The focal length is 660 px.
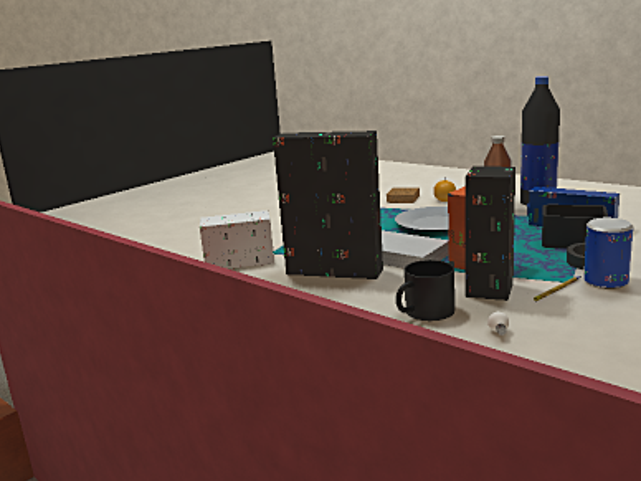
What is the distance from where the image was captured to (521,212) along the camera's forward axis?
1.623 m

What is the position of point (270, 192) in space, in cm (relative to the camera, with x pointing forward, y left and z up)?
(200.6, 15.3, 14.6)

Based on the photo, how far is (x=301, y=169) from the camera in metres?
1.254

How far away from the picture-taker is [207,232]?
1365mm

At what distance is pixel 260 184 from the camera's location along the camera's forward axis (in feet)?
6.957

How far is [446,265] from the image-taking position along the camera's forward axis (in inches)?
44.28

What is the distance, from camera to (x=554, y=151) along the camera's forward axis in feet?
5.304

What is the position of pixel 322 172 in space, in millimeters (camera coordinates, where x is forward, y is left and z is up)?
(1243, -5, 128)

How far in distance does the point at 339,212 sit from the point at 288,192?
108 mm

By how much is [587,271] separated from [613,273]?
46 millimetres

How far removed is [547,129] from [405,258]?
55.8 cm

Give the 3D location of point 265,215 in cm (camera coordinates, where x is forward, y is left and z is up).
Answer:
(140.0, 11.8, 5.3)

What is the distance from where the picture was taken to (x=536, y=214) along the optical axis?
4.939ft

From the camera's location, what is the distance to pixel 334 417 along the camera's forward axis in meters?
0.965

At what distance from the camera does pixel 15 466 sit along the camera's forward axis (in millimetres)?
2052

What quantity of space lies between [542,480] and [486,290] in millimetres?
451

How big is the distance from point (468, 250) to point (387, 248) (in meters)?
0.239
